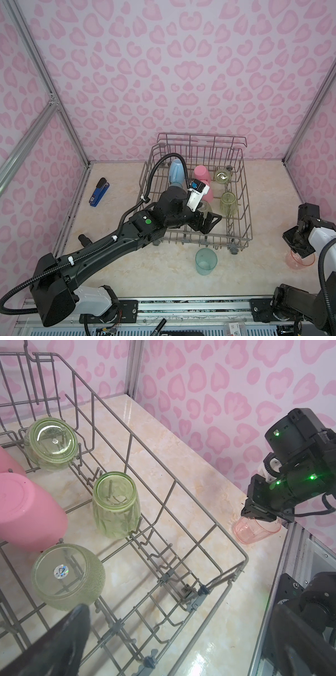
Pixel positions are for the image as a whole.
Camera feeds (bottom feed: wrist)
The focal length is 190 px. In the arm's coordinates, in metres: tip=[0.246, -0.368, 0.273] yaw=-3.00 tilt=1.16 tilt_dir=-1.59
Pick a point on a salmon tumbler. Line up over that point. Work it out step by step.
Salmon tumbler: pixel (251, 532)
Where the gripper would land: (118, 651)
Error right in the picture ≈ 0.272 m
Error up in the picture ≈ 0.220 m
Picture right, in the arm's axes = (cos(yaw), sin(yaw)) = (cos(-3.00), sin(-3.00)) = (-0.990, -0.141)
Picture up, in the arm's axes = (-sin(yaw), cos(yaw)) = (0.141, -0.990)
Move = error right × picture right + error up × picture up = 0.272 × (-0.990, -0.141) + 0.220 × (0.141, -0.990) = (-0.238, -0.256) m
Goal = tip + move = (0.246, -0.368) + (-0.238, -0.256) = (0.008, -0.624) m
Distance to move = √((-0.238)² + (-0.256)²) = 0.350 m
Already lined up (within 0.02 m)? 0.350 ≥ 0.02, so no
